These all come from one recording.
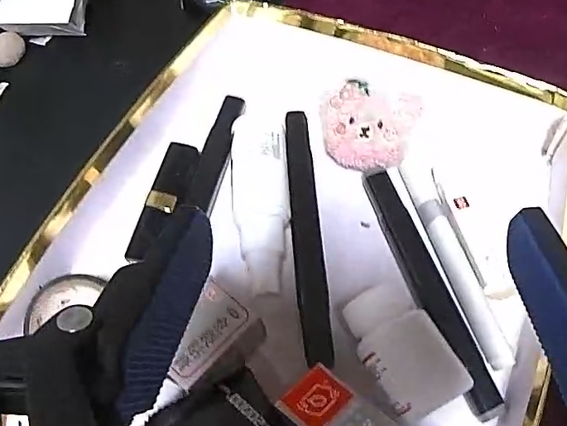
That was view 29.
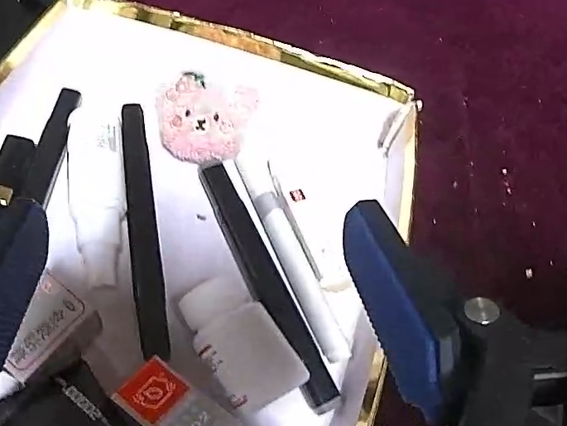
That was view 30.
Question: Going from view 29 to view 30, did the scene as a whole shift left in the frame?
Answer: yes

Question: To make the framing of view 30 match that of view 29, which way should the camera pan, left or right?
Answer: left

